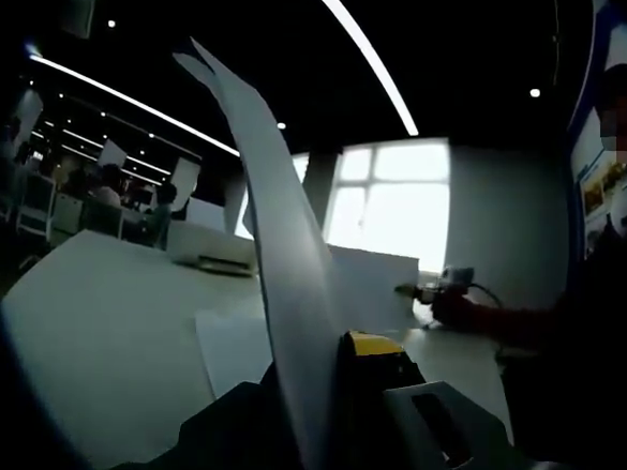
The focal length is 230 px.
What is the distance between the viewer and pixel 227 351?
0.220 meters

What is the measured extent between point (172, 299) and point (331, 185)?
10.589 ft

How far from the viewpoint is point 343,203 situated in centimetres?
324.0

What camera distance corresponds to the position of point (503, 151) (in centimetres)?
191.8

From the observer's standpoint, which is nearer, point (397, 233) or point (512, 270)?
point (512, 270)

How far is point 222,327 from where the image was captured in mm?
288

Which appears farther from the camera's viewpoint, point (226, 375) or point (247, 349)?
point (247, 349)

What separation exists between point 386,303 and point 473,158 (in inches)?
106.51

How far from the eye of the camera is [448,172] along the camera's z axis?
7.748ft

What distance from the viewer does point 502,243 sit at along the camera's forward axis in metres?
1.813

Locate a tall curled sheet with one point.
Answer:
[280, 247]

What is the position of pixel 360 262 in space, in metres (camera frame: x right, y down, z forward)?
(0.102, 0.061, 0.485)

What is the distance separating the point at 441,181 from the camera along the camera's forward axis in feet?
7.902

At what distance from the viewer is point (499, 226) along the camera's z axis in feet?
6.102

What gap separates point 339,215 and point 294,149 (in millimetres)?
1798

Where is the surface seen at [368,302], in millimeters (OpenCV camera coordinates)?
(116, 147, 465)

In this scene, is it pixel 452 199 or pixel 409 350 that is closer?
pixel 409 350

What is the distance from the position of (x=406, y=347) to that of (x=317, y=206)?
3.205m
